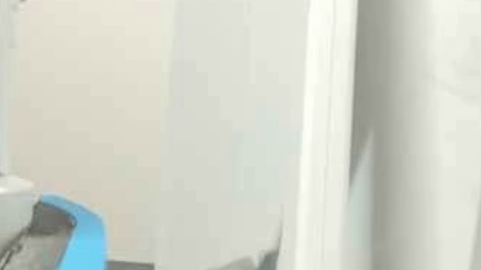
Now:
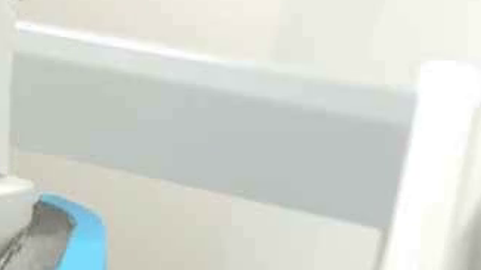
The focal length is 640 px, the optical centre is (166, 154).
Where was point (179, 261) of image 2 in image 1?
[114, 196]
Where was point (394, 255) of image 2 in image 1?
out of view
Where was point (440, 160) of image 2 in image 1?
out of view
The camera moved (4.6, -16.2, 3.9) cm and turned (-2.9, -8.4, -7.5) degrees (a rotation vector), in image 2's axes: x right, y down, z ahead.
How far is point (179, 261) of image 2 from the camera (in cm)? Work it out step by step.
In image 1: (114, 196)
Lens distortion: small
Corrected for the turn = (114, 196) rotated by (2.9, 8.4, 7.5) degrees = (205, 163)
Parallax in y = 163 − 261 = -98 px
Pixels from centre = 163 − 154 = 9 px
Depth = (focal length × move down − pixels from centre × move ahead) / parallax = (640 × (-16.2) − 9 × 3.9) / (-98) = (-10368 − 35.1) / (-98) = -10403.1 / (-98) = 106.2 cm
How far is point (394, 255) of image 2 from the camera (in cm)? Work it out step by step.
In image 1: out of view, so can't triangulate
Depth ≈ 22.3 cm
